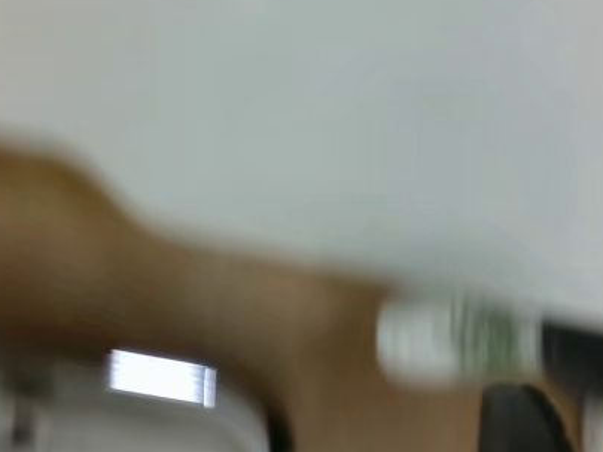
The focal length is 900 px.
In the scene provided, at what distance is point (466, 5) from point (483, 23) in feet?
0.036

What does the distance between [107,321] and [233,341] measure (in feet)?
0.200

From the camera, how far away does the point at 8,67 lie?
1.350 feet

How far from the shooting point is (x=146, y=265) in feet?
1.386

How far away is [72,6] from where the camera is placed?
16.16 inches

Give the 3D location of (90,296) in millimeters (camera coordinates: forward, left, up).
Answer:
(430, 100, -34)

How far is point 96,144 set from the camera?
0.414m

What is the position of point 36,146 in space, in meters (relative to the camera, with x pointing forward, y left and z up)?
(0.413, 0.121, 0.037)

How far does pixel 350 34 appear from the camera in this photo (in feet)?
1.360

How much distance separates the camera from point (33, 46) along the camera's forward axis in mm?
411

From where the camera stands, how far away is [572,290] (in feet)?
1.384

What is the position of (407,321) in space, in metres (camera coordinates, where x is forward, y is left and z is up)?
(0.421, -0.049, -0.044)

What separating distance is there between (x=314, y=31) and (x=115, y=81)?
94mm

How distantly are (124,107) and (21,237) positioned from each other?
7.7cm

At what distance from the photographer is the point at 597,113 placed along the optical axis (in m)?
0.420

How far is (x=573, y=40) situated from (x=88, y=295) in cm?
25.5

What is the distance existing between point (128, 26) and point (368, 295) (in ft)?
0.546

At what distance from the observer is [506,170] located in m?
0.420
